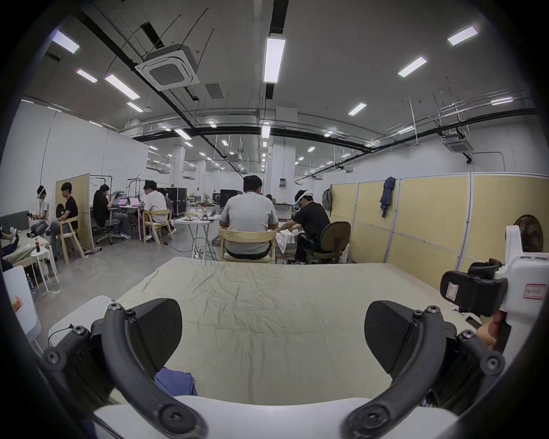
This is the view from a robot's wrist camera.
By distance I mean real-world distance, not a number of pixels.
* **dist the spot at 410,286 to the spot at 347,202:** 223cm
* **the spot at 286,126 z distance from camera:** 609cm
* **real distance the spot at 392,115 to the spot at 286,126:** 473cm
